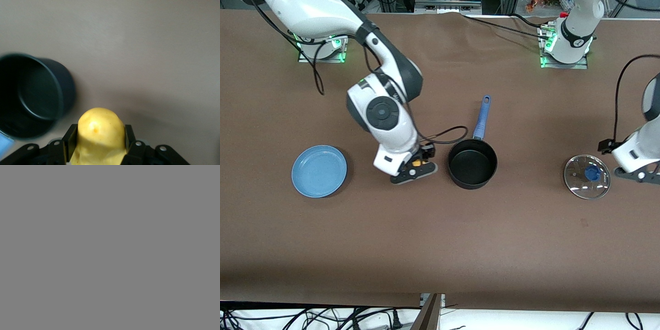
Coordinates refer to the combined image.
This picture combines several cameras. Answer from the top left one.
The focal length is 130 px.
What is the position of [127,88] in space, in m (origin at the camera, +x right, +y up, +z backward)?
(0.040, -0.013, -0.308)

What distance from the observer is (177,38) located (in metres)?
0.282

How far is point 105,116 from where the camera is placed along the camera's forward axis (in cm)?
14.0

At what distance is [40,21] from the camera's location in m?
0.317

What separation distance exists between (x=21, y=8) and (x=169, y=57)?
368 mm

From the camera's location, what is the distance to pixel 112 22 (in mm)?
296

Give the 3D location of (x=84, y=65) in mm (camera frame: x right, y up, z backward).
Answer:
(-64, 41, -316)

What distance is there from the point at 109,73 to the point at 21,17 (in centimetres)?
25.5

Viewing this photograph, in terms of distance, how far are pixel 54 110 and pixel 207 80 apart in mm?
362

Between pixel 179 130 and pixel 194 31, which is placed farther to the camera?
pixel 179 130

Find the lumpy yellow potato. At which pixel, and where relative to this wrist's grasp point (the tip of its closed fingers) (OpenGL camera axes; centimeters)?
(100, 138), offset (0.1, 0.7, 3.7)

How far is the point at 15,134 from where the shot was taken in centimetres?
27.0

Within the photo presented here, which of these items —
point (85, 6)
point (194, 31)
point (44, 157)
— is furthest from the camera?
point (85, 6)

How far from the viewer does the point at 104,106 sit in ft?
1.049

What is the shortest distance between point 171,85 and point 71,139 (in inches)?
9.62

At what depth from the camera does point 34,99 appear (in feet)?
1.100

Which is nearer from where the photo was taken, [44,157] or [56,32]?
[44,157]

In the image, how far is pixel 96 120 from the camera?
0.441 ft
